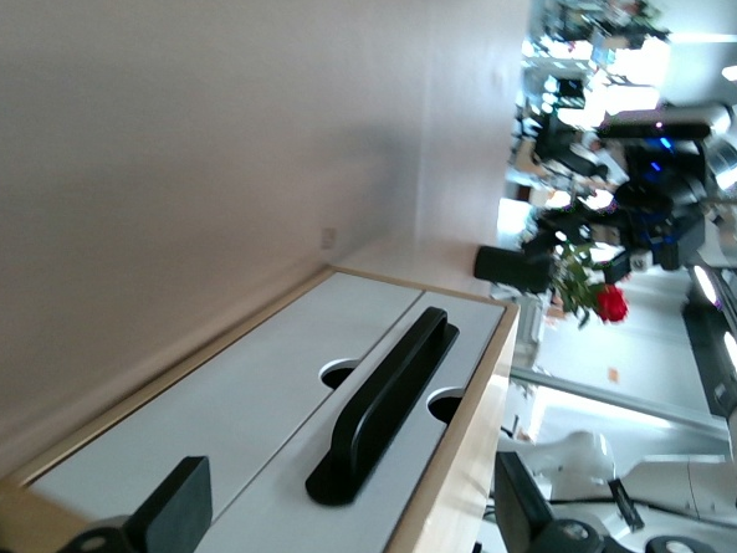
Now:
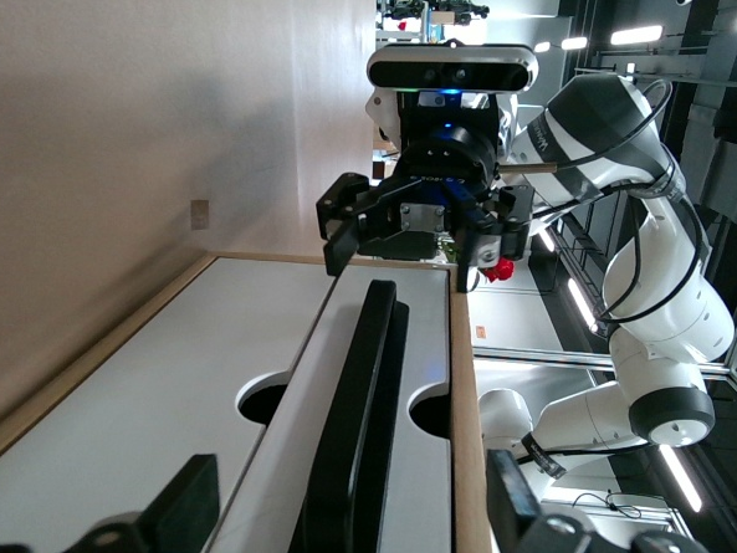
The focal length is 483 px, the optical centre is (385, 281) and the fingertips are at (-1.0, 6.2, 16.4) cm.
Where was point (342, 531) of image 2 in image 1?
[349, 449]
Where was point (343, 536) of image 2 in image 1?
[350, 453]
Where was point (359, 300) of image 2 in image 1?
[415, 319]
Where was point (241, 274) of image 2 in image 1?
[349, 286]
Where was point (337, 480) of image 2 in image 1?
[354, 420]
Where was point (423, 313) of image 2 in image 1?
[469, 337]
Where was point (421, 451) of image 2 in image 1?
[425, 427]
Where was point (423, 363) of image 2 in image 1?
[452, 372]
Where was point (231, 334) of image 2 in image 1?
[329, 329]
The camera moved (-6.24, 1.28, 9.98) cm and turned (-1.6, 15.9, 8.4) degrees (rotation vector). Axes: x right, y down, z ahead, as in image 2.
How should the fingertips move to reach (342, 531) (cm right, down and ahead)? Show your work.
Same point in image 1: (349, 449)
Lens distortion: small
Without the rotation = (349, 449) rotated by (1.6, -15.9, -8.4) degrees = (235, 456)
Shift in x = 235 − 342 = -107 px
Pixels from centre = 235 − 385 = -150 px
Depth = (focal length × move right − pixels from centre × move ahead) ÷ shift = (483 × (-6.24) − (-150) × 9.98) ÷ (-107) = (-3013.92 − (-1497)) ÷ (-107) = -1516.92 ÷ (-107) = 14.2 cm
Right of the camera = (x − centre x) × depth ÷ focal length = (342 − 385) × 14.2 ÷ 483 = -1.3 cm
Down from the camera = (y − centre y) × depth ÷ focal length = (531 − 281) × 14.2 ÷ 483 = 7.3 cm
From the fingertips = (right, down, depth) − fingertips = (-1.3, 7.3, 14.2) − (-1.0, 6.2, 16.4) = (-0.3, 1.1, -2.2) cm
Is that point where the fingertips would close? yes
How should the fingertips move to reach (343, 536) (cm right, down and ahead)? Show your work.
Same point in image 1: (350, 453)
Lens distortion: small
Without the rotation = (350, 453) rotated by (1.6, -15.9, -8.4) degrees = (237, 460)
Shift in x = 237 − 343 = -106 px
Pixels from centre = 237 − 385 = -148 px
Depth = (focal length × move right − pixels from centre × move ahead) ÷ shift = (483 × (-6.24) − (-148) × 9.98) ÷ (-106) = (-3013.92 − (-1477.04)) ÷ (-106) = -1536.88 ÷ (-106) = 14.5 cm
Right of the camera = (x − centre x) × depth ÷ focal length = (343 − 385) × 14.5 ÷ 483 = -1.3 cm
Down from the camera = (y − centre y) × depth ÷ focal length = (536 − 281) × 14.5 ÷ 483 = 7.7 cm
From the fingertips = (right, down, depth) − fingertips = (-1.3, 7.7, 14.5) − (-1.0, 6.2, 16.4) = (-0.3, 1.5, -1.9) cm
Is that point where the fingertips would close? maybe
